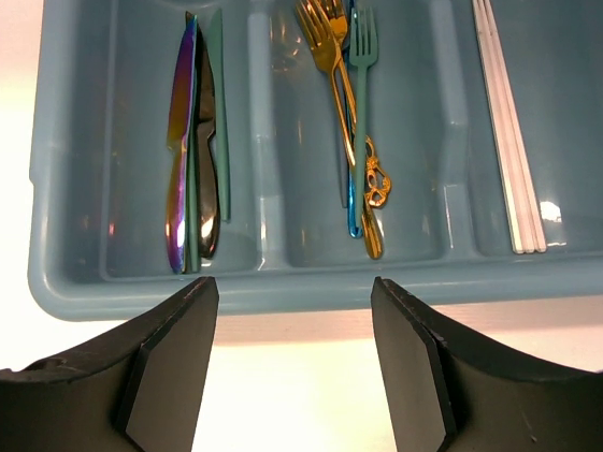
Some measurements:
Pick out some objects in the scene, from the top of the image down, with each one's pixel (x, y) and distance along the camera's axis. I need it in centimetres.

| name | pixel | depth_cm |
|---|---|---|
| green knife | [213, 35] | 35.4 |
| green fork | [363, 47] | 33.7 |
| iridescent purple knife | [180, 128] | 33.4 |
| green knife | [192, 210] | 32.1 |
| black knife | [210, 218] | 32.1 |

